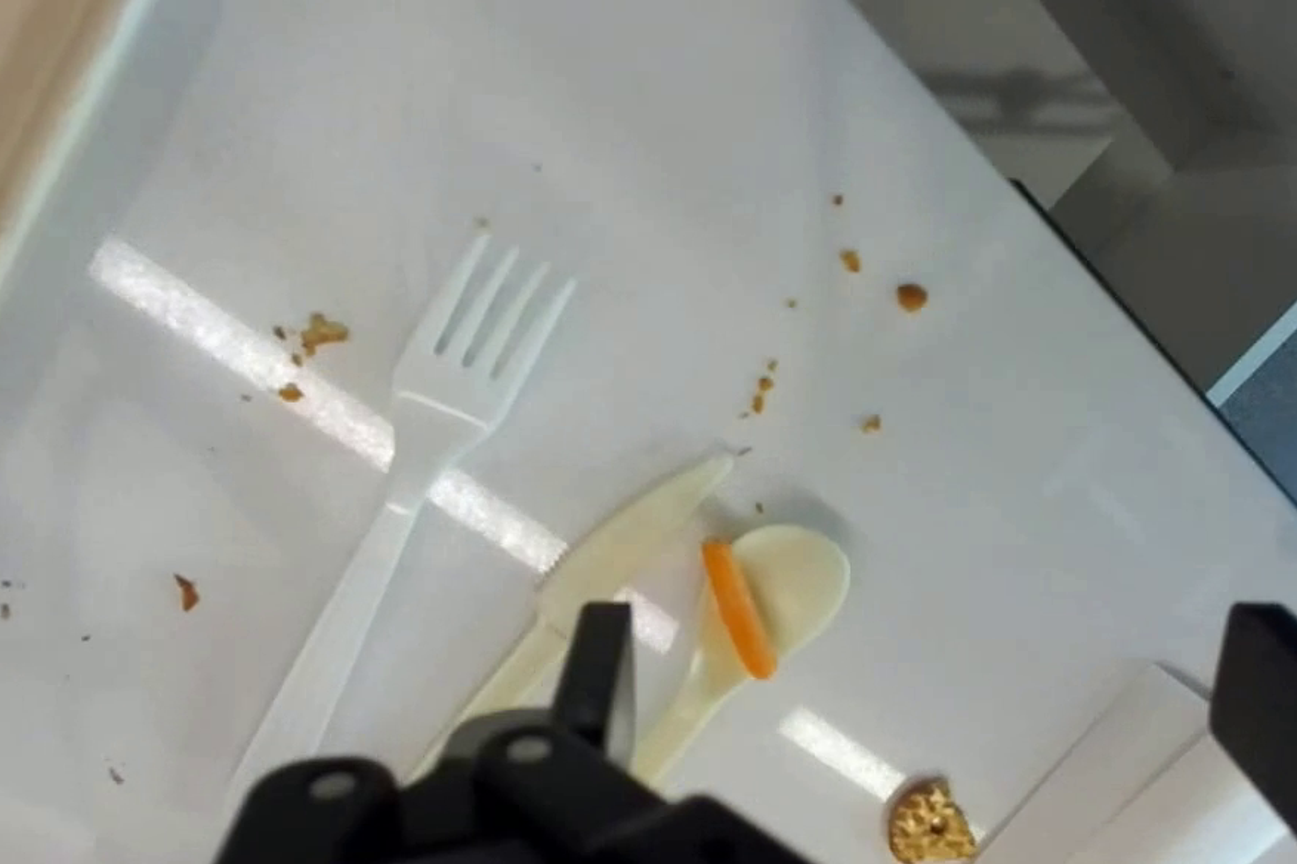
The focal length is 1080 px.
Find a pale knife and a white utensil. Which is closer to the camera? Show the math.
Pale knife: at (607, 557), depth ≈ 28.2 cm
White utensil: at (454, 379), depth ≈ 25.3 cm
Compare the depths: 25.3 < 28.2
Closer to the camera: white utensil
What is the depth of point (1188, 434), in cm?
30.4
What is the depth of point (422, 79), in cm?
22.4
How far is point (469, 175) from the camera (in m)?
0.23
